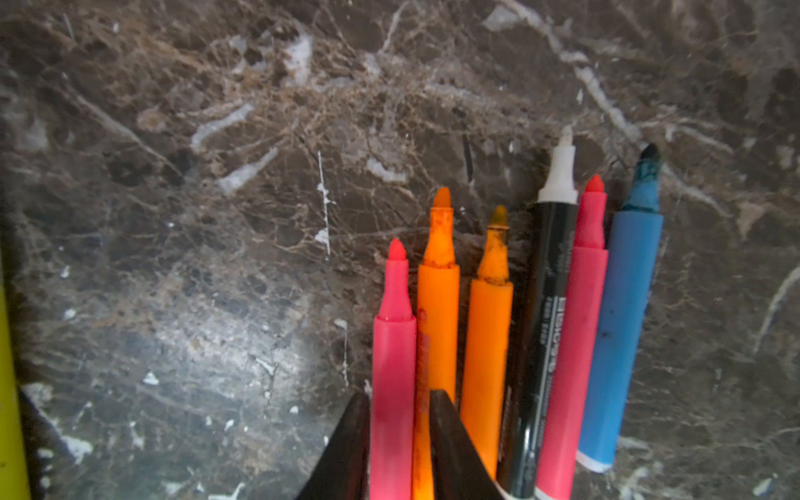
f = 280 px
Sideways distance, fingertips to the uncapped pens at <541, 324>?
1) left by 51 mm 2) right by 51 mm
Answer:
2
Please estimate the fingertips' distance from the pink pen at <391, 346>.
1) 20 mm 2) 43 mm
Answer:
1
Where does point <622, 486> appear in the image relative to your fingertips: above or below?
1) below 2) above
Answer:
1
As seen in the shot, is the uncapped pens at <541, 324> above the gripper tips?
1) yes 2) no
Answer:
1
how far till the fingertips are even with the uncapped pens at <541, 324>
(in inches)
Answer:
0.7 in
